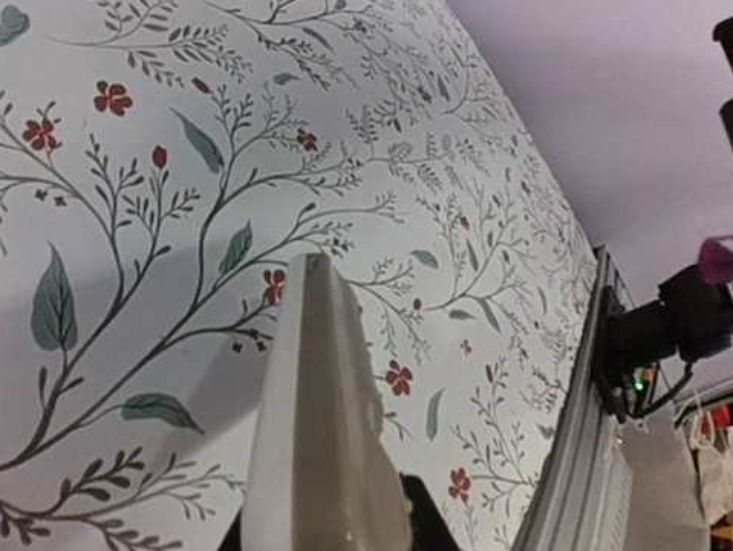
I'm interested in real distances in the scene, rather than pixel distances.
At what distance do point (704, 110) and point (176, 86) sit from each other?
64.9 centimetres

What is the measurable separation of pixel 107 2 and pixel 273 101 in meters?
0.094

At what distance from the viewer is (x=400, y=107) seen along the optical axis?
351 millimetres

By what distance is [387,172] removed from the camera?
300 mm

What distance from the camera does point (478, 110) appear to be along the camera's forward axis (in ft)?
1.593

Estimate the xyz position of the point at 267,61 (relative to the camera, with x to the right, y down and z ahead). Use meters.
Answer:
(-0.051, -0.111, 0.252)

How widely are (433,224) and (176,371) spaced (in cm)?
20.3

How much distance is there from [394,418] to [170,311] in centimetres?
11.0

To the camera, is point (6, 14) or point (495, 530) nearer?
point (6, 14)

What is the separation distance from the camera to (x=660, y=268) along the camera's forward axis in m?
0.664

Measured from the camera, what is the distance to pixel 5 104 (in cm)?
13.4

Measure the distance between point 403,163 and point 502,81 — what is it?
423 millimetres

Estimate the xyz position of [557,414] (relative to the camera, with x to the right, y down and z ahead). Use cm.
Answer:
(14.0, 10.2, 35.7)

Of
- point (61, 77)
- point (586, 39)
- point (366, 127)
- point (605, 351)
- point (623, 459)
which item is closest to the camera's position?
point (61, 77)

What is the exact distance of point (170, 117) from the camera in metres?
0.189

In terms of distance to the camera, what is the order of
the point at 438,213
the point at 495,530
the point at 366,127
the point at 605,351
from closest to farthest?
1. the point at 495,530
2. the point at 366,127
3. the point at 438,213
4. the point at 605,351

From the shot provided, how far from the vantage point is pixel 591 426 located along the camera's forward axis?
15.71 inches

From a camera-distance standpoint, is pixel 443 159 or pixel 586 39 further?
pixel 586 39

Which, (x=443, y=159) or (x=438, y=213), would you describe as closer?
(x=438, y=213)

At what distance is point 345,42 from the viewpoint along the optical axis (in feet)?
1.086

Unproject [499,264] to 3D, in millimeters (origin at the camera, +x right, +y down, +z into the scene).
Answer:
(97, -8, 374)

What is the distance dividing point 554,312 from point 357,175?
9.49 inches

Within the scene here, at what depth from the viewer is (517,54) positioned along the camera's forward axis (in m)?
0.637
